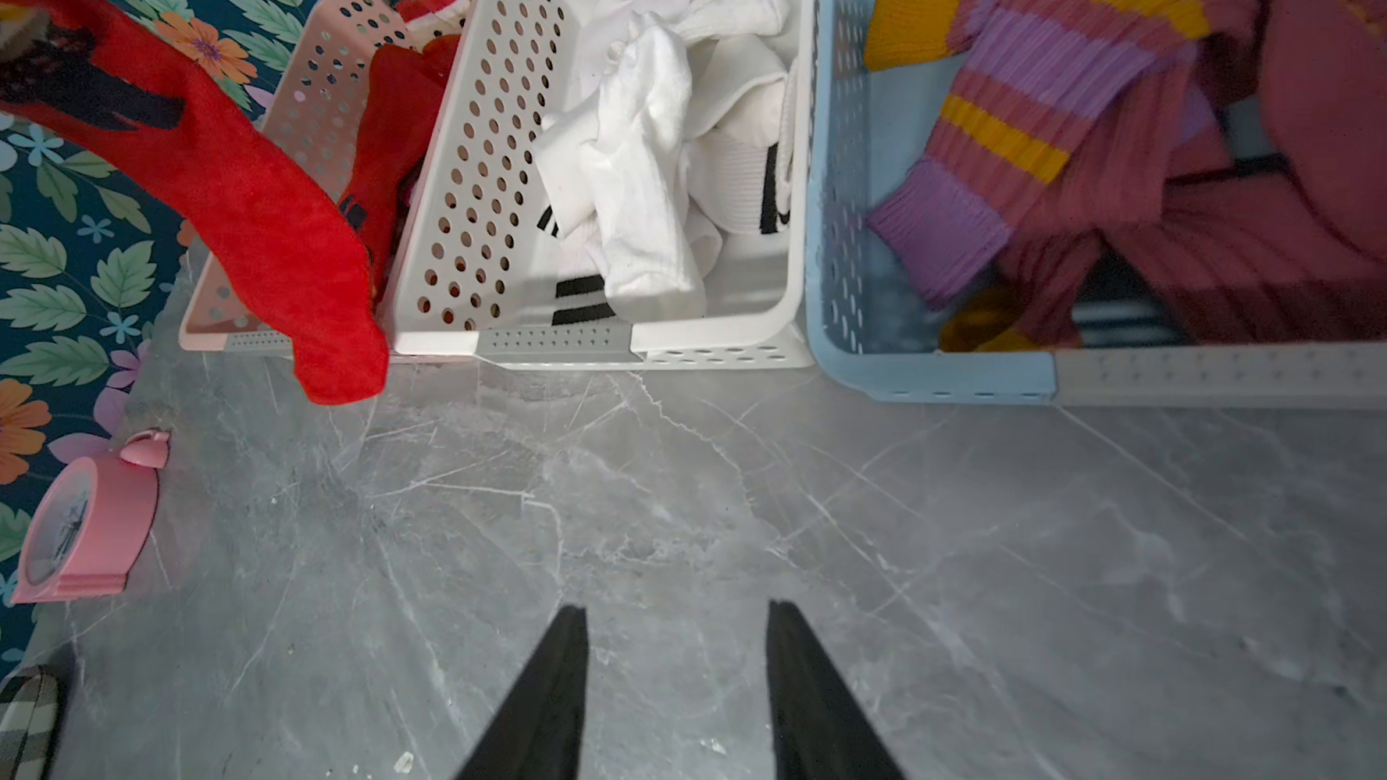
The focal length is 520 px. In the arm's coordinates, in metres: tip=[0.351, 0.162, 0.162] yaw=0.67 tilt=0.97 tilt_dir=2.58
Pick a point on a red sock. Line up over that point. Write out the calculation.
Red sock: at (259, 197)
Spot straight below the gripper: (822, 609)
Error right in the picture ≈ -0.186 m
Error up in the picture ≈ 0.146 m
Picture right, in the arm's axes = (cos(yaw), sin(yaw)) = (cos(0.67), sin(0.67)) = (0.784, 0.621)
Picture up, in the arm's axes = (-sin(yaw), cos(yaw)) = (-0.621, 0.784)
Move = error right × picture right + error up × picture up = -0.186 × (0.784, 0.621) + 0.146 × (-0.621, 0.784) = (-0.236, -0.001) m
New position = tip + move = (0.351, 0.162) + (-0.236, -0.001) = (0.115, 0.161) m
Length of the move = √((-0.236)² + (-0.001)²) = 0.236 m
Already lined up (within 0.02 m)? 0.236 ≥ 0.02, so no
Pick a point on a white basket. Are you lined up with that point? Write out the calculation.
White basket: at (473, 268)
Spot straight below the gripper: (822, 609)
Error right in the picture ≈ -0.173 m
Error up in the picture ≈ 0.168 m
Picture right, in the arm's axes = (cos(yaw), sin(yaw)) = (cos(0.67), sin(0.67)) = (0.784, 0.621)
Picture up, in the arm's axes = (-sin(yaw), cos(yaw)) = (-0.621, 0.784)
Move = error right × picture right + error up × picture up = -0.173 × (0.784, 0.621) + 0.168 × (-0.621, 0.784) = (-0.240, 0.024) m
New position = tip + move = (0.351, 0.162) + (-0.240, 0.024) = (0.111, 0.186) m
Length of the move = √((-0.240)² + 0.024²) = 0.241 m
Lined up (within 0.02 m)? 0.241 ≥ 0.02, so no
